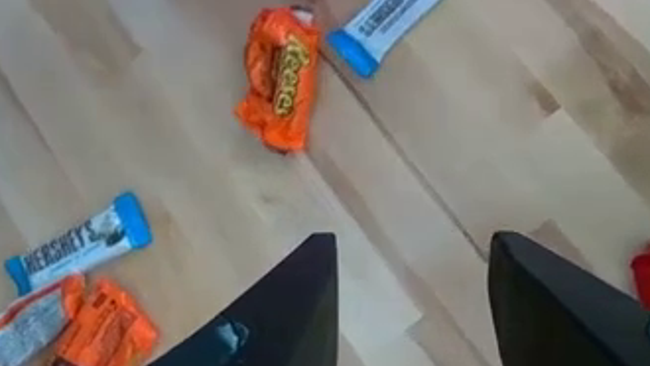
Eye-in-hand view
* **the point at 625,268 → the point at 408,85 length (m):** 0.155
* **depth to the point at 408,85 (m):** 0.370
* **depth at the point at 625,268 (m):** 0.330
